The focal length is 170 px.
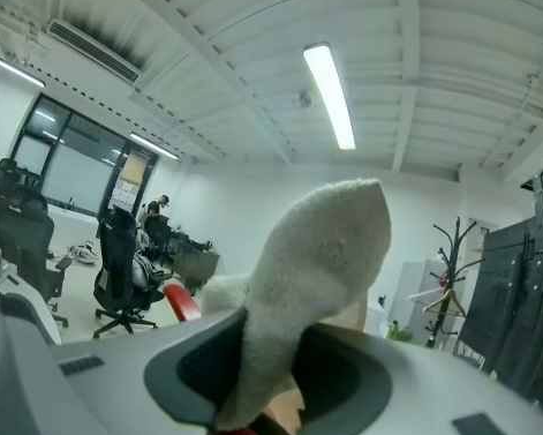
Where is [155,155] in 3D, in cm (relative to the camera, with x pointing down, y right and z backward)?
(-159.3, -292.3, -380.6)

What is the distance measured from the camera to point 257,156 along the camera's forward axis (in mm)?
3370

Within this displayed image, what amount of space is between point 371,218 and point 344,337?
53 millimetres

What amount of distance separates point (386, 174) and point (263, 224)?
201.9cm

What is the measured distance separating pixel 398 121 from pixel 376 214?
2.293m

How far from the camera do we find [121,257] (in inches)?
39.25

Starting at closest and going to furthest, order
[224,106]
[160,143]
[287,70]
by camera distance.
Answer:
[287,70] < [224,106] < [160,143]

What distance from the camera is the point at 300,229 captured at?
77mm

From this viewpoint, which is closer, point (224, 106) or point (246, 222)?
point (224, 106)

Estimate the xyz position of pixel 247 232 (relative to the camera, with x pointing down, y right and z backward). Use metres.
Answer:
(0.257, -0.417, -2.966)

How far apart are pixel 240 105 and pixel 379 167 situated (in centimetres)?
209.6

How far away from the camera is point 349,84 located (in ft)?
4.604

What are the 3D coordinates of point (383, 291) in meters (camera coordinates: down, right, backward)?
(0.883, 1.356, -1.791)

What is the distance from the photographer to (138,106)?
2206mm

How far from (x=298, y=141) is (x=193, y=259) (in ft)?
9.262

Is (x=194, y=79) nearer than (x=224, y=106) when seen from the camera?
Yes

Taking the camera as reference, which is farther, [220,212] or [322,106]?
[220,212]

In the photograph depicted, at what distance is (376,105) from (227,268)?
317.3 cm

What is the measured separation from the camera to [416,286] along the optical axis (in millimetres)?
1249

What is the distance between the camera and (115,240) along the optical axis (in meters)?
0.992

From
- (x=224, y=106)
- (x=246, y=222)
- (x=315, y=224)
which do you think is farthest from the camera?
(x=246, y=222)

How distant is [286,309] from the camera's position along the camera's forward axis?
7.1 cm

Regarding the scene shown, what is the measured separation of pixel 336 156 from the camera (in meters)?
2.619
